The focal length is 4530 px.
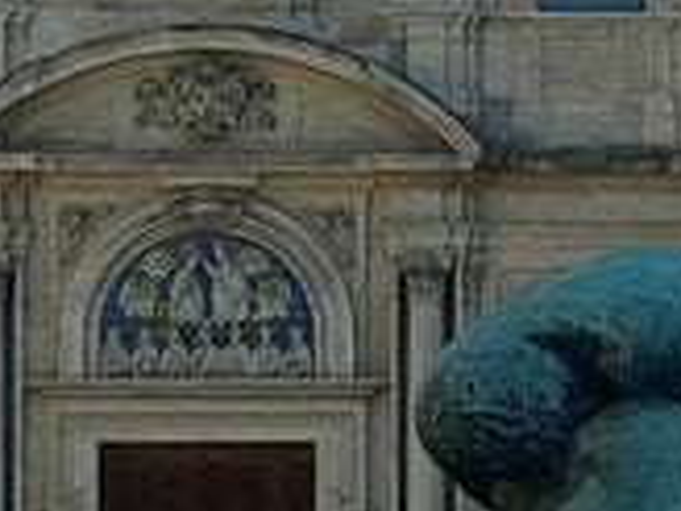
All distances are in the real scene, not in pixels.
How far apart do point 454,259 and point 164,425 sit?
307 centimetres

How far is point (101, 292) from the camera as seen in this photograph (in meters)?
41.6

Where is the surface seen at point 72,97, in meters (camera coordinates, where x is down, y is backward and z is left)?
(-1.43, -41.41, 2.43)

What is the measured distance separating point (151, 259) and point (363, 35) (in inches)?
112

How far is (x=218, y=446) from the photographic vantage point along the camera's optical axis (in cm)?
4170

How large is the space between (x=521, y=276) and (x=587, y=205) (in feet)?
2.96

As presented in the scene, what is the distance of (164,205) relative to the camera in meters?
41.5

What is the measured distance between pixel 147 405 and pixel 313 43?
364cm

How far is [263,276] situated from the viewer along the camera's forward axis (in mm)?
41661

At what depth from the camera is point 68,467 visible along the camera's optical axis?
41629 millimetres

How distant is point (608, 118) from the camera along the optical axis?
41.8m

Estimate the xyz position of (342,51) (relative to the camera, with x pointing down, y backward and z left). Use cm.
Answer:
(-185, -4120, -2)

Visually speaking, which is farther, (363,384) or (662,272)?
(363,384)

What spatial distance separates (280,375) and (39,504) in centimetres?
248

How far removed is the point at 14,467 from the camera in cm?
4153

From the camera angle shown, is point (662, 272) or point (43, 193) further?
point (43, 193)

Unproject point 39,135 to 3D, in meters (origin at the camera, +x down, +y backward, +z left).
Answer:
(-1.09, -41.46, 2.73)

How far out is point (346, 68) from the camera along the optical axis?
135 feet

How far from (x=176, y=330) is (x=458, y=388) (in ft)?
99.0

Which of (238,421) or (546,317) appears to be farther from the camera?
(238,421)

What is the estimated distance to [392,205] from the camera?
41.6 meters
